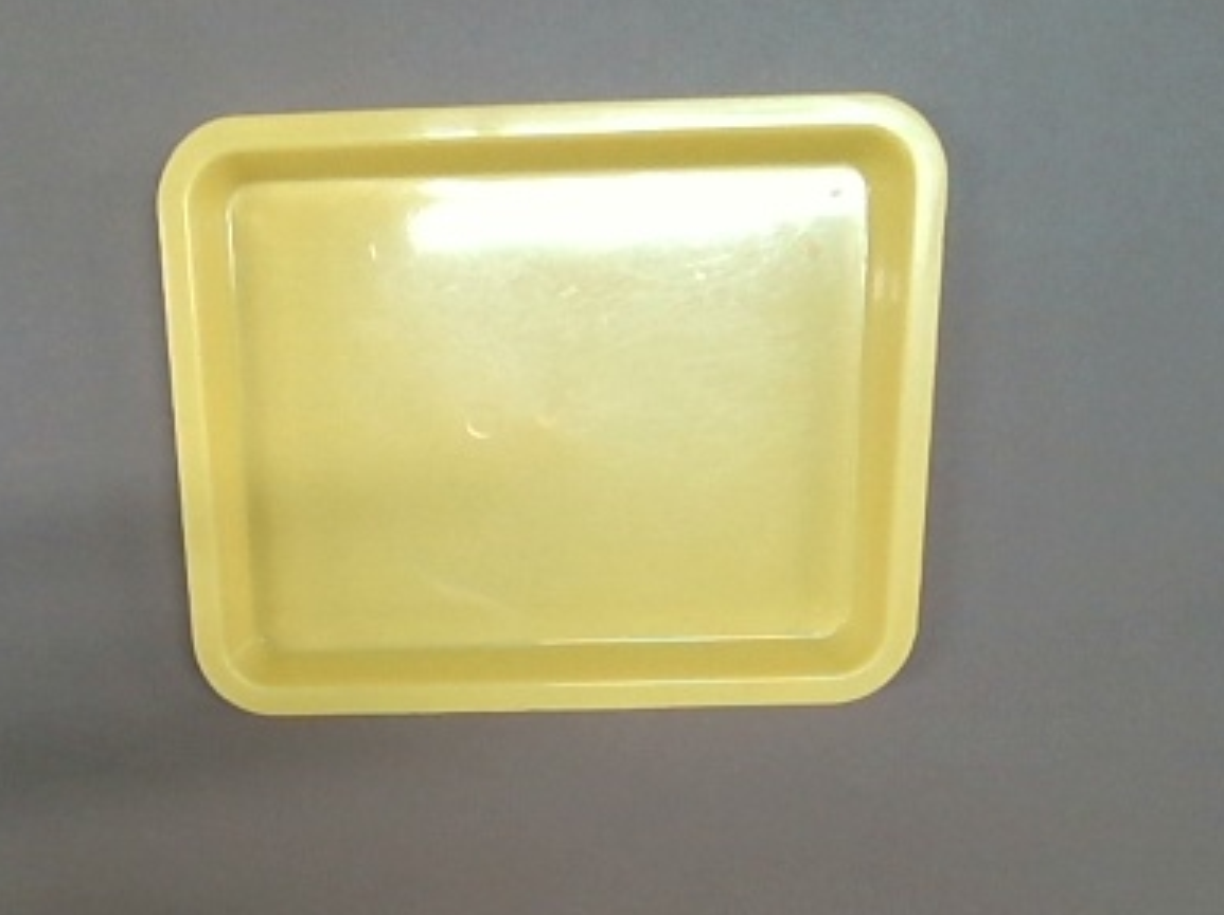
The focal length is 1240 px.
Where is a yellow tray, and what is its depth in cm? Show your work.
Location: (551, 389)
Edges: (176, 420), (929, 395)
Apparent size = √((929 - 176)² + (420 - 395)²) = 753 px
Real size ≈ 33.1 cm
Distance from the camera = focal length · real size / apparent size = 1240 · 33.1 / 753 = 54.5 cm
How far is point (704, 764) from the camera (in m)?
0.604
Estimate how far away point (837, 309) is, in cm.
55.0
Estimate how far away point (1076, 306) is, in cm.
54.4
